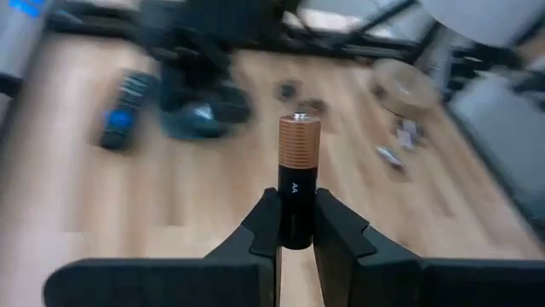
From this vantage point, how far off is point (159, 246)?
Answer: 30.0cm, roughly.
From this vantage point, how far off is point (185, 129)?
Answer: 37.4cm, roughly.
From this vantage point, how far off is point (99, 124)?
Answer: 36.5cm, roughly.
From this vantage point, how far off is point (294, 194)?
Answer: 9.5cm, roughly.
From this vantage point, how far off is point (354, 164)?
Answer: 44.2cm, roughly.
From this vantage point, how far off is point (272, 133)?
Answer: 43.5cm, roughly.
